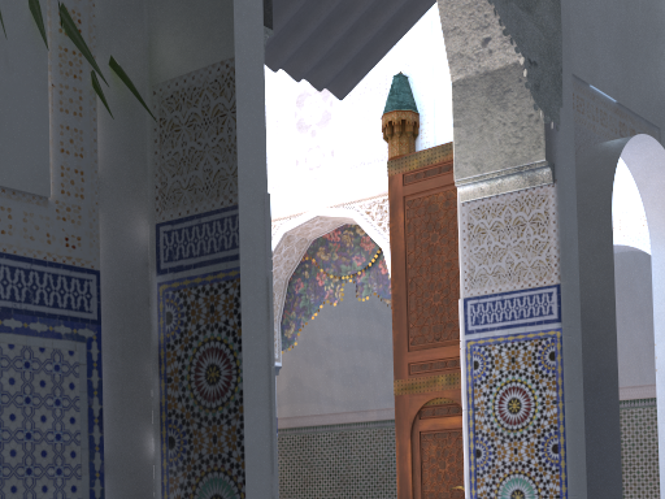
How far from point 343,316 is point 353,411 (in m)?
0.76

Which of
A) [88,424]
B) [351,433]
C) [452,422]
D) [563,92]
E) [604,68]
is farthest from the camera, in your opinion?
[351,433]

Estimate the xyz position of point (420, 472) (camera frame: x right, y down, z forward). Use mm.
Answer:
(438, 1099, 5575)

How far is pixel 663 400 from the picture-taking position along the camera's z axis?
12.7 ft

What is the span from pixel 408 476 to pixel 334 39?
263 cm

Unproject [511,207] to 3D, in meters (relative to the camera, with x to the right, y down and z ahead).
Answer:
(0.45, -0.10, 2.94)

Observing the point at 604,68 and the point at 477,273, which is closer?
the point at 477,273

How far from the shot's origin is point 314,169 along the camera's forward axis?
6.41m

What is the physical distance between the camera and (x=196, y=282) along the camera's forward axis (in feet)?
6.74

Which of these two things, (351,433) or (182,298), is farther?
(351,433)

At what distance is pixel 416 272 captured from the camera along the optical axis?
578cm

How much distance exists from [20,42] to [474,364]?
1.44 m

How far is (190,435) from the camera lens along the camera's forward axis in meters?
2.01

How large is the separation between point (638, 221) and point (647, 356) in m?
2.49

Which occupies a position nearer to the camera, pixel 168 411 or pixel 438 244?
pixel 168 411

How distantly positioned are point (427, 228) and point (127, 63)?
12.1 feet

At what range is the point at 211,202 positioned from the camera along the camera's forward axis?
6.76 feet

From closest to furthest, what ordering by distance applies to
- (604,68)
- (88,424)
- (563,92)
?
(88,424)
(563,92)
(604,68)

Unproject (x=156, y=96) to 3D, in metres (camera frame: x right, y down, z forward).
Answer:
(-0.32, -0.27, 2.19)

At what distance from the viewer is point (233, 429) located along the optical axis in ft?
6.39

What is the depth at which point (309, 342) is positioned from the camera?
9218 mm

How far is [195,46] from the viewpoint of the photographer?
2.14 m

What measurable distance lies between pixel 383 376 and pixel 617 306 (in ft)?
6.38
